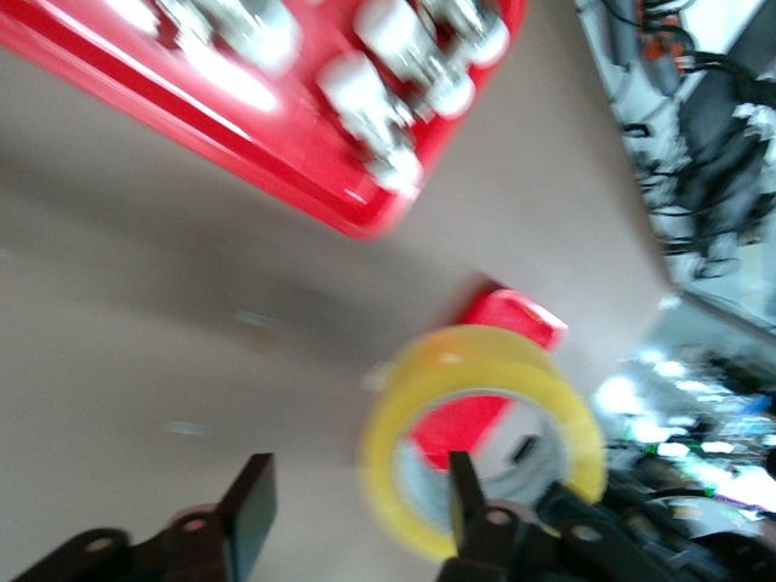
**Need to align with the tape: what's my horizontal and vertical correction? Give it in metres. Number only. Positive means right and up.**
[0.044, 0.021]

**If the end effector travels 0.04m straight along where it's pointed, does it stop short of the tape?**
Yes

